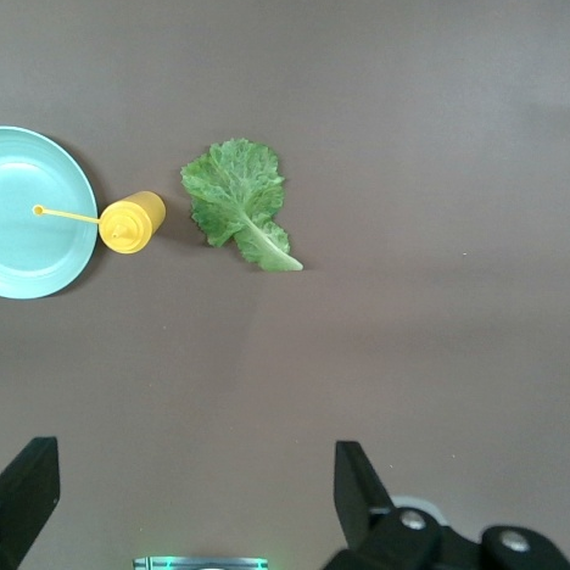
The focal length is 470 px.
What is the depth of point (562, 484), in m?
0.647
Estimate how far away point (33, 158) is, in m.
0.541
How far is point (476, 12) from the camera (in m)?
0.507
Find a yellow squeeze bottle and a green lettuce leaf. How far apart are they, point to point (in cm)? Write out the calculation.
Yellow squeeze bottle: pixel (129, 222), depth ≈ 41.5 cm
Green lettuce leaf: pixel (233, 183), depth ≈ 53.7 cm
Offset in the image plane ≈ 10.9 cm
Depth offset = 53.7 − 41.5 = 12.2 cm
Distance = √(offset in the image plane² + depth offset²) = √(10.9² + 12.2²) = 16.4 cm
